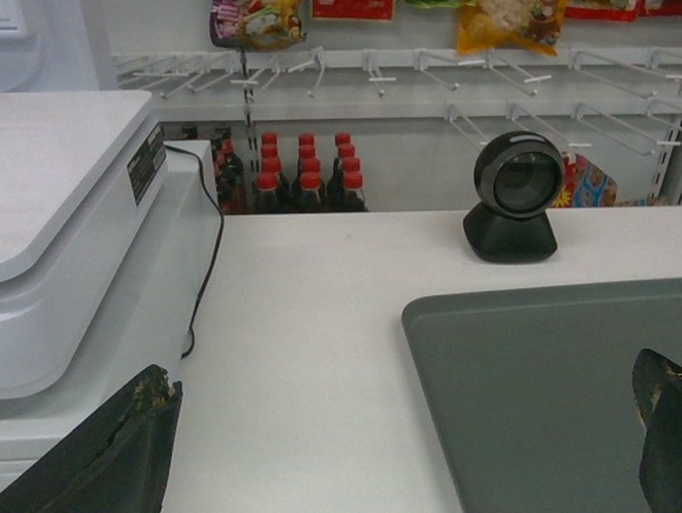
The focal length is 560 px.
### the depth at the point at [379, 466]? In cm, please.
37

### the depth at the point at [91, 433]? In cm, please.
8

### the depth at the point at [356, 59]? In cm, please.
102

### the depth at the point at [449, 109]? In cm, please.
108

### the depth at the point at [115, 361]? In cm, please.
31

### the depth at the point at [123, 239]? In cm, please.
36

